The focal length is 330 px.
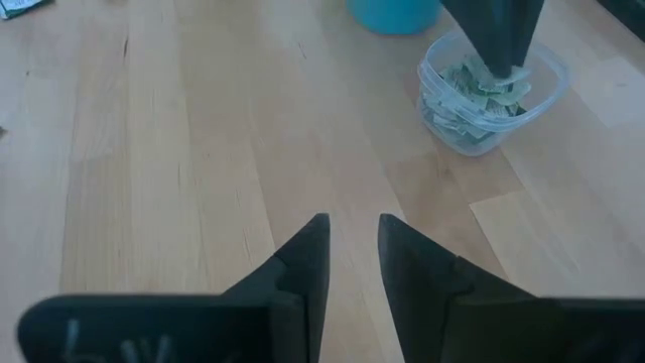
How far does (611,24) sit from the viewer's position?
32.1 cm

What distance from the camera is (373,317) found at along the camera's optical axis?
19.8 centimetres

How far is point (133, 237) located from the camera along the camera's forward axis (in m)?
0.23

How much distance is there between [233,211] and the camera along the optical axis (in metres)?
0.23

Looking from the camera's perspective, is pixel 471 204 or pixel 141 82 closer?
pixel 471 204

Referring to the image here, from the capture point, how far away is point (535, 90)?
283 mm

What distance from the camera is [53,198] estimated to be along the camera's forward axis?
0.24 metres

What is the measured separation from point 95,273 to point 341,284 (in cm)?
16.1

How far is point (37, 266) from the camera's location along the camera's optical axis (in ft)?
0.71

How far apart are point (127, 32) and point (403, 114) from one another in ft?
0.94

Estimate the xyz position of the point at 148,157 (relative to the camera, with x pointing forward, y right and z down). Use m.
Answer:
(0.256, -0.135, -0.018)

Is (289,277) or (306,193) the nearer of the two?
(289,277)

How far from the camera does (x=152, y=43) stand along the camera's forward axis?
1.049 feet

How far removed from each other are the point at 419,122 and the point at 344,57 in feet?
0.32

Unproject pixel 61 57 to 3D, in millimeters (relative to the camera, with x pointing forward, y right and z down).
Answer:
(312, -248, -118)

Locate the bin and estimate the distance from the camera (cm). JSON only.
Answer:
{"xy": [491, 92], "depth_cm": 21.6}

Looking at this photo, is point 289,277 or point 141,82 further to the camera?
point 141,82

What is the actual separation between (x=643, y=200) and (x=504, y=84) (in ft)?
0.44
